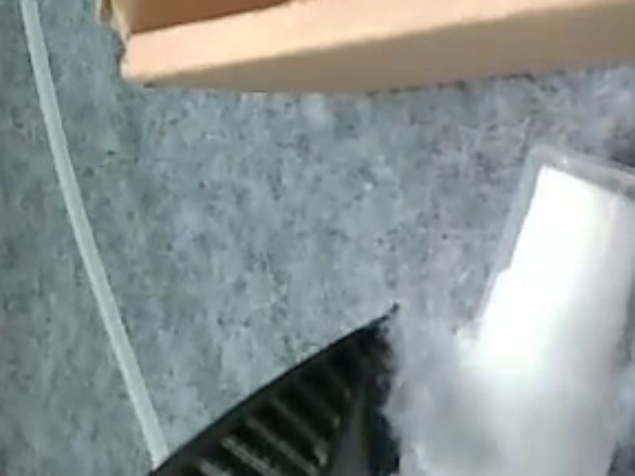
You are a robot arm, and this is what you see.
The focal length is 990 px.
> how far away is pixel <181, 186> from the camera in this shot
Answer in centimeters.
approximately 19.3 cm
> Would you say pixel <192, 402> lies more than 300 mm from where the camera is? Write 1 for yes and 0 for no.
0
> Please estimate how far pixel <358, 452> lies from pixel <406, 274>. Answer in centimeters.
approximately 4.2 cm
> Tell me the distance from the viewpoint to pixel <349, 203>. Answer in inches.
approximately 6.4 in
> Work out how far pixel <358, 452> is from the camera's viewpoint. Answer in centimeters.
approximately 11.8 cm
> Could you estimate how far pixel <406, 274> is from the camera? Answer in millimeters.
approximately 154 mm
